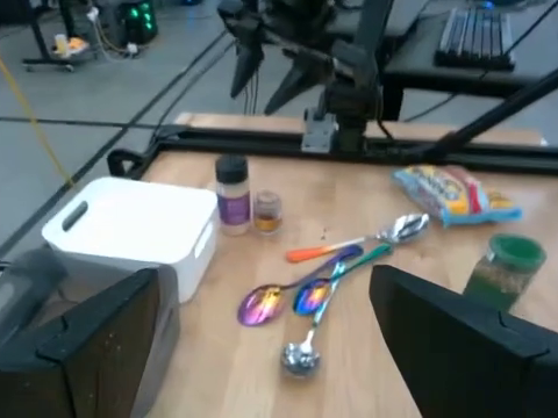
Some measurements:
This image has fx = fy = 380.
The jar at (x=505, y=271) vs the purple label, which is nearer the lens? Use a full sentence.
Comparing how far the jar at (x=505, y=271) and the purple label are from the camera, the nearer is the jar.

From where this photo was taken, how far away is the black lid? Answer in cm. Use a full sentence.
The picture puts the black lid at a depth of 49.0 cm.

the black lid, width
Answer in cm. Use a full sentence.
The true width of the black lid is 4.1 cm.

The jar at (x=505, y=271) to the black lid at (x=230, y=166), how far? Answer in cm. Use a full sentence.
In the real scene, the jar at (x=505, y=271) and the black lid at (x=230, y=166) are separated by 31.3 cm, point to point.

